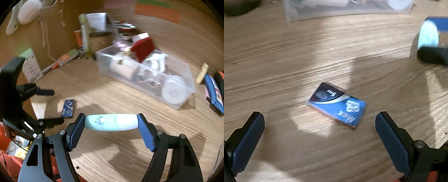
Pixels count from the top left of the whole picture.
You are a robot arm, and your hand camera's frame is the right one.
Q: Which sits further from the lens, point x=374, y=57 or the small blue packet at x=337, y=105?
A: The more distant is point x=374, y=57.
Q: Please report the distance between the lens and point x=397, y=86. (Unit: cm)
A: Maybe 15.4 cm.
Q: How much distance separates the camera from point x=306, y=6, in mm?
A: Around 180 mm.
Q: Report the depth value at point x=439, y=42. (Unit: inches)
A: Its depth is about 8.5 in.
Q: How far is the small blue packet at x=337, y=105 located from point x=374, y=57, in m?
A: I get 0.084 m.
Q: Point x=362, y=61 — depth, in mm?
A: Roughly 168 mm.
